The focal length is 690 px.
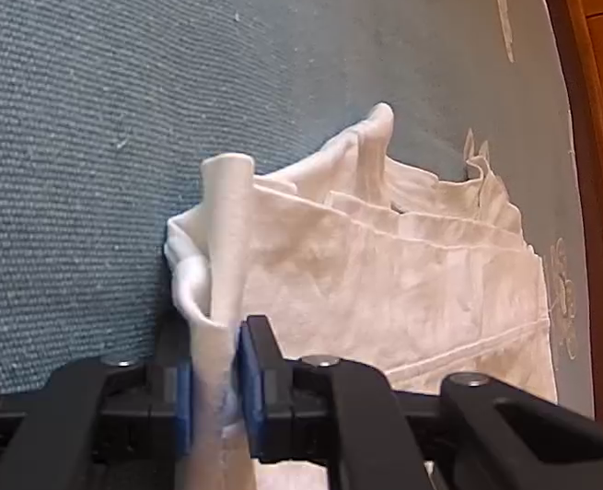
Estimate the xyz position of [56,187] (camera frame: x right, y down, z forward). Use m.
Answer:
(-0.053, -0.012, 0.142)

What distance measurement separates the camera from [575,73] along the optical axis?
3.294ft

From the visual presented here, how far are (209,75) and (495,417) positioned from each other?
0.464 ft

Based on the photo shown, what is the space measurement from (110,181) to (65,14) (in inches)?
1.63

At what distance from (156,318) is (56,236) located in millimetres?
37

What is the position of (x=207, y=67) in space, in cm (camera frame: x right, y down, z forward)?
(-2.7, -5.2, 19.6)

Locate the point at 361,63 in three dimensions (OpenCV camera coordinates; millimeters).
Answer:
(27, -79, 296)

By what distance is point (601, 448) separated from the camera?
0.258ft

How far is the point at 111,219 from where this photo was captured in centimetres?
15.7

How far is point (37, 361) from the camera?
133 mm

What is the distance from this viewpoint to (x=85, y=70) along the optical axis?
0.503 ft

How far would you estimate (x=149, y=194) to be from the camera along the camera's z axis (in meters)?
0.170

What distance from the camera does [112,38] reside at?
162 millimetres

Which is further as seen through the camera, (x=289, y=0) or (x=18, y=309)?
(x=289, y=0)

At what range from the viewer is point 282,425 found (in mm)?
107

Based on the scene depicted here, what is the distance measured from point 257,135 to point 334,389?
12.5cm

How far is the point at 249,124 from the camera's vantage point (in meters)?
0.212

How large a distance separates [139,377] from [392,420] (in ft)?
0.143
